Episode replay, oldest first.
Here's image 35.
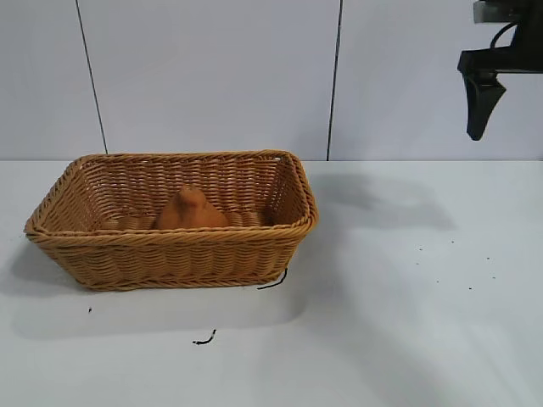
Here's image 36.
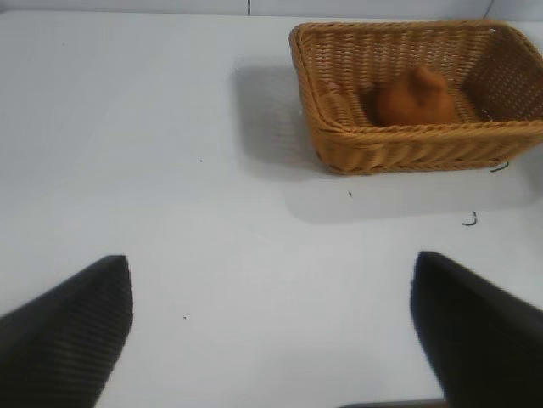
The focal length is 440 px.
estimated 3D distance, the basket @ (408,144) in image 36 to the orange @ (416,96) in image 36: 3.2 inches.
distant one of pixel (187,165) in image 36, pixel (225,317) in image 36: Pixel (187,165) in image 36.
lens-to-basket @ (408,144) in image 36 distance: 16.4 inches.
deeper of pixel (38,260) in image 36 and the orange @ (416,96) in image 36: The orange @ (416,96) in image 36.
